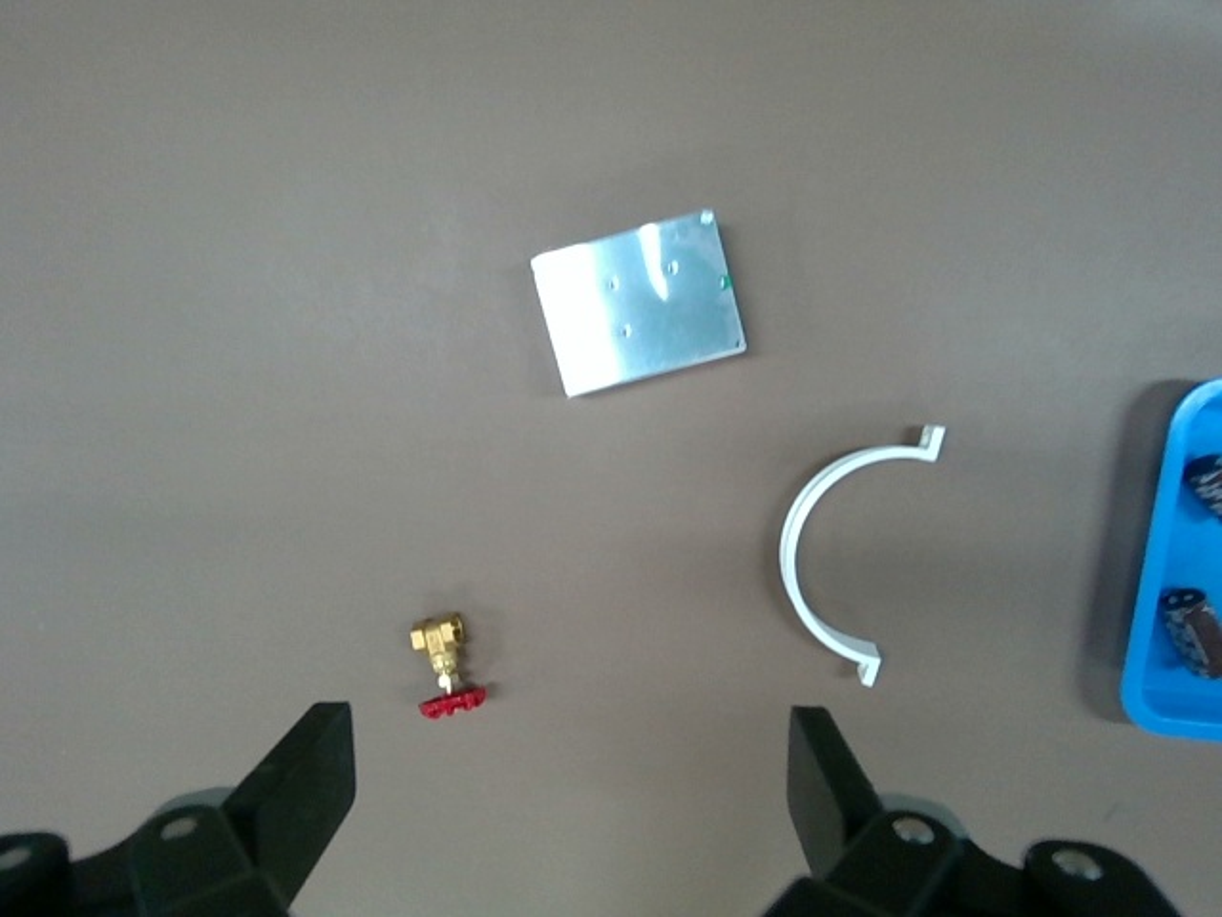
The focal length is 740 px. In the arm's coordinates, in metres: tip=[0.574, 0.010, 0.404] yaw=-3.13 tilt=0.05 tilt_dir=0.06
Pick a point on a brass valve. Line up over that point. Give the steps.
Brass valve: at (443, 665)
Going straight down, the gripper lands at: (633, 499)
Gap right in the image ~ -0.148 m
Gap up in the image ~ -0.125 m
Image right, in the arm's axes = (cos(yaw), sin(yaw)) = (cos(-3.13), sin(-3.13)) = (-1.000, -0.012)
Image up, in the arm's axes = (-sin(yaw), cos(yaw)) = (0.012, -1.000)
Move = gap right * image right + gap up * image up = -0.148 * (-1.000, -0.012) + (-0.125) * (0.012, -1.000) = (0.146, 0.127) m
Target = tip + move = (0.574, 0.010) + (0.146, 0.127) = (0.720, 0.137) m
Distance to move = sqrt(0.146**2 + 0.127**2) = 0.194 m
Lined up to begin with (within 0.02 m)? 0.194 >= 0.02, so no
